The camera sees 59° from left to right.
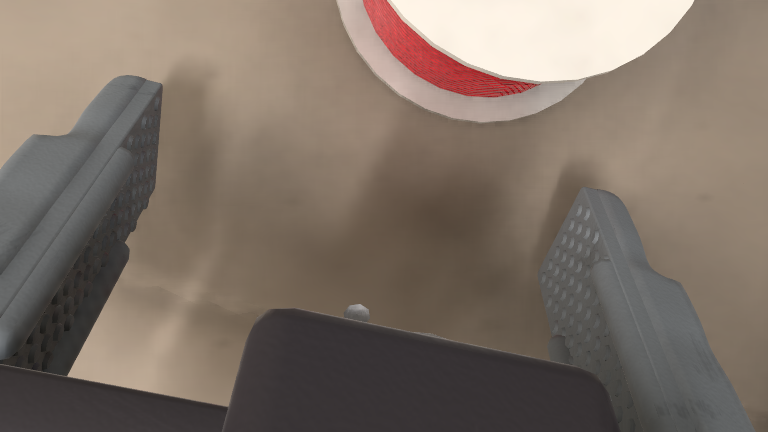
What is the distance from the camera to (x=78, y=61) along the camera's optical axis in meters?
0.170

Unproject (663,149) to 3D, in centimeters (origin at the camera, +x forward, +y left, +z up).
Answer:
(19.0, -7.8, 1.9)

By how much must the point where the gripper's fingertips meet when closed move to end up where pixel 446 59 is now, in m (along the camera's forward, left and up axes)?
(0.000, -0.019, 0.030)

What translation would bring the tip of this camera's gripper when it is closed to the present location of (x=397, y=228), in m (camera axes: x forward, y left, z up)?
(0.020, -0.008, -0.010)

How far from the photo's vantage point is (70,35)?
0.170 m

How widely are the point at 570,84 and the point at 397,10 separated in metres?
0.069

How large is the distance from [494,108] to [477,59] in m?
0.046

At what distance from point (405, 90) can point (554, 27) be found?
0.161 ft

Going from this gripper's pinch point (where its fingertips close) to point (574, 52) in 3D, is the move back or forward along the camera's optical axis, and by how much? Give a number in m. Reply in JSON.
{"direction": "back", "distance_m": 0.019}

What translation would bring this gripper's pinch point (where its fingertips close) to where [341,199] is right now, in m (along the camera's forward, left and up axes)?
(0.019, 0.007, -0.003)

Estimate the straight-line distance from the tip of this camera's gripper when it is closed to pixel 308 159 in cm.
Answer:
2.5

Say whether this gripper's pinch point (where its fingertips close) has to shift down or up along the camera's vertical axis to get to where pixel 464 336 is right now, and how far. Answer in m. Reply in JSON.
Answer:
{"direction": "down", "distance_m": 0.039}

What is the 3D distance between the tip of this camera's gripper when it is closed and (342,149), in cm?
2.3

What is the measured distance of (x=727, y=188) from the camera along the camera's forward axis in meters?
0.192

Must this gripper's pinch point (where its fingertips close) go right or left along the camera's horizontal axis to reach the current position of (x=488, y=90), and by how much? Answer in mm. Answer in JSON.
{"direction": "right", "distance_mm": 31}

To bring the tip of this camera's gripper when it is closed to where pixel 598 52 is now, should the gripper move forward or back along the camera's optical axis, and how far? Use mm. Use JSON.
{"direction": "back", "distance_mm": 18}

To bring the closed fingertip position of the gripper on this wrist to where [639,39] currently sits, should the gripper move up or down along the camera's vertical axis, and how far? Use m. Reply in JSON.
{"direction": "up", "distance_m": 0.030}

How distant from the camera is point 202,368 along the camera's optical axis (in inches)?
6.68

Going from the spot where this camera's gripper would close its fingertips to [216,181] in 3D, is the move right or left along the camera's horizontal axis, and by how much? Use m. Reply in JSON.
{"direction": "left", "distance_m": 0.038}

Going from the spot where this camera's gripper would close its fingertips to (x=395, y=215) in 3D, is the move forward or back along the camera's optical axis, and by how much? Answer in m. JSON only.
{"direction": "forward", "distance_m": 0.020}
